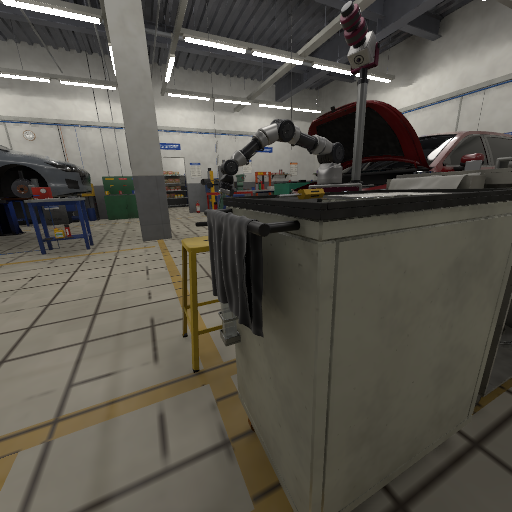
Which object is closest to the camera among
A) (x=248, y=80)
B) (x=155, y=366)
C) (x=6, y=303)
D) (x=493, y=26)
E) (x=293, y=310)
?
(x=293, y=310)

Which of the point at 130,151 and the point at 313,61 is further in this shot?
the point at 313,61

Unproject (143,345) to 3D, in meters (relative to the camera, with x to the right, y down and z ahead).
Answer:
(-0.697, 0.554, 1.502)

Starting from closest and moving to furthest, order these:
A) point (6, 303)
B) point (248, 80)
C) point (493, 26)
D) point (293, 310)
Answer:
point (293, 310)
point (6, 303)
point (493, 26)
point (248, 80)

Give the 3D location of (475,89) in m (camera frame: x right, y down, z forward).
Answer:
(5.592, -4.242, 6.178)

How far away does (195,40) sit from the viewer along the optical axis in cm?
499.0

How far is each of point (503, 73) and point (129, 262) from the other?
9103 millimetres

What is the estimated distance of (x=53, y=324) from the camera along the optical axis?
1784 mm

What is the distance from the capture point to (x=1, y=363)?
1.385 metres

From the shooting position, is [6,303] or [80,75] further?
[80,75]

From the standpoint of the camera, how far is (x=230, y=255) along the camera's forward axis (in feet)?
1.670

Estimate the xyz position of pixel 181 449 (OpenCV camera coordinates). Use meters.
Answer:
(-0.273, 0.710, 0.890)

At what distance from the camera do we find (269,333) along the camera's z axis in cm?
59.5

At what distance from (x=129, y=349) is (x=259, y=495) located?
1073mm

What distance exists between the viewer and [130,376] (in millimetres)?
1253

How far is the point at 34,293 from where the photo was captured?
7.757 feet

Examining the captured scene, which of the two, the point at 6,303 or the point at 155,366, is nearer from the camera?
the point at 155,366

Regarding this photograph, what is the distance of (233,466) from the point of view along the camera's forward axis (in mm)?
830

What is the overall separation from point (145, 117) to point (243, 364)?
4775mm

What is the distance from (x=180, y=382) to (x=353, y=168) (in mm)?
1554

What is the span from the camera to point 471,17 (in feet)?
20.049

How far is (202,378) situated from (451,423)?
1000 mm

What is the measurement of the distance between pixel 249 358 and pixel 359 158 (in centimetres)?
132.7
